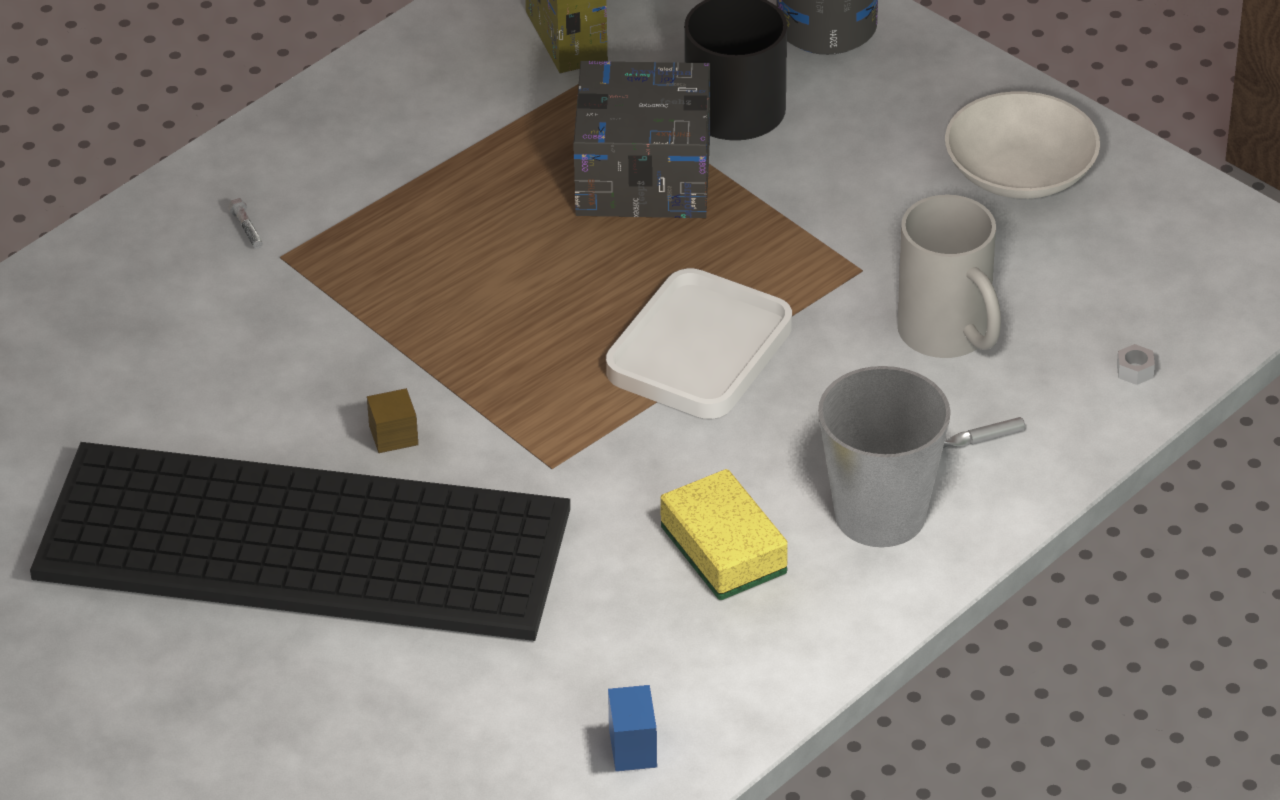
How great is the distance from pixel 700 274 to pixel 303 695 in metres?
0.490

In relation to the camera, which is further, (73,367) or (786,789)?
(786,789)

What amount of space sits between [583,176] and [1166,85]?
1.494 metres

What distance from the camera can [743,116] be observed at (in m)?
3.198

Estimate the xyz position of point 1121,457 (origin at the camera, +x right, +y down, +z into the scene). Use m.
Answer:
(0.345, 0.041, 2.953)

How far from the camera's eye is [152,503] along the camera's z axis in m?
2.908

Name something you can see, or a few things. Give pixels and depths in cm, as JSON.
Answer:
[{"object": "mug", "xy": [740, 64], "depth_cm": 316.2}, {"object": "box", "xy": [642, 139], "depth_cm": 310.0}]

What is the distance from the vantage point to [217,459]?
115.90 inches

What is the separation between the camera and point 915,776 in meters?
3.759

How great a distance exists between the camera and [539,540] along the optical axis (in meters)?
2.877

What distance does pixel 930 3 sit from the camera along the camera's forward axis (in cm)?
458.2

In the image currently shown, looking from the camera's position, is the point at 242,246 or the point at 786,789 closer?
the point at 242,246

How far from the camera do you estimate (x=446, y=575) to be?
9.361 ft

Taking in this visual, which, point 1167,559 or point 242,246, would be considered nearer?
point 242,246

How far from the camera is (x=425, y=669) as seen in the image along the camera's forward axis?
281.2 centimetres

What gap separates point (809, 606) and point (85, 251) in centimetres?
65.7

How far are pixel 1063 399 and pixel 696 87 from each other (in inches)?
15.15

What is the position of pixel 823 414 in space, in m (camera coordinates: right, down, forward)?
(0.127, 0.010, 2.850)
